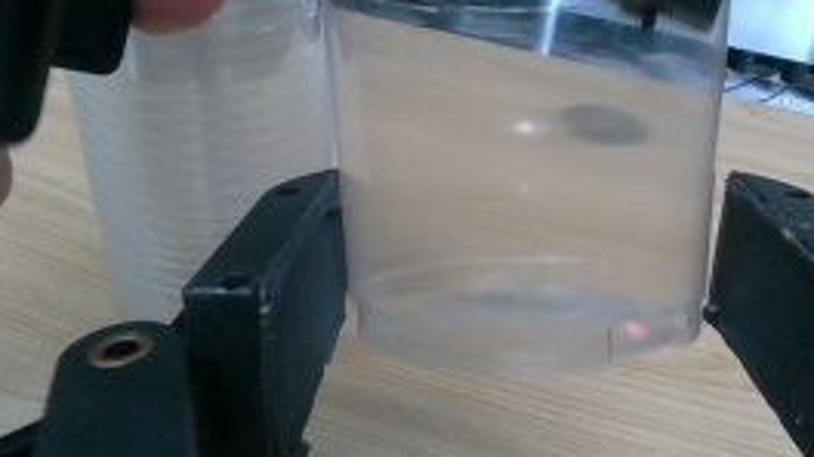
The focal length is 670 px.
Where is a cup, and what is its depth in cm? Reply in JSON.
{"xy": [531, 106], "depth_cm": 8.0}
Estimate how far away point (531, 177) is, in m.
0.08
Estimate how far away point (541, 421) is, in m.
0.21
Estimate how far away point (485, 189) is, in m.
0.08
